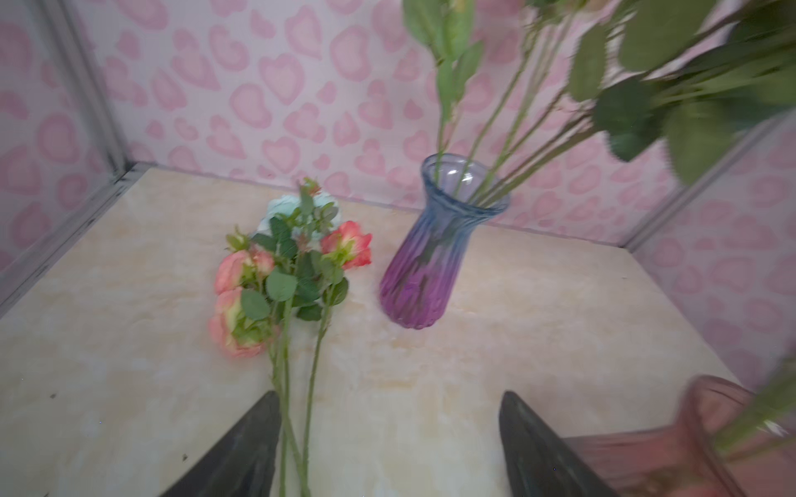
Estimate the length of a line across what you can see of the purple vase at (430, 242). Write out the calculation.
Actual size ≈ 22.8 cm
Edge pixels: (387, 314), (478, 163)
Size in pixels = √((478 − 387)² + (314 − 163)²) = 176 px
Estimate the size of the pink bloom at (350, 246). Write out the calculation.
Actual size ≈ 7.9 cm
Edge pixels: (333, 232), (370, 262)
Size in pixels = √((370 − 333)² + (262 − 232)²) = 48 px
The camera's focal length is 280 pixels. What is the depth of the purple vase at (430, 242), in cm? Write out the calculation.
Distance from the camera = focal length × actual size / size in pixels = 280 × 22.8 / 176 = 36.3 cm
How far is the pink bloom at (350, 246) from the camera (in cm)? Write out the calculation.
Distance from the camera = focal length × actual size / size in pixels = 280 × 7.9 / 48 = 46.1 cm
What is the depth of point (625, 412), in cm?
40.9
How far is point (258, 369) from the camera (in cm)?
33.2
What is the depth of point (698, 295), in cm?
62.5
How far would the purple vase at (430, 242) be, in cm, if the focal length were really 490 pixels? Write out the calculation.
Distance from the camera = focal length × actual size / size in pixels = 490 × 22.8 / 176 = 63.5 cm
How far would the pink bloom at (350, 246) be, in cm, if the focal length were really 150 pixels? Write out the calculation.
Distance from the camera = focal length × actual size / size in pixels = 150 × 7.9 / 48 = 24.7 cm
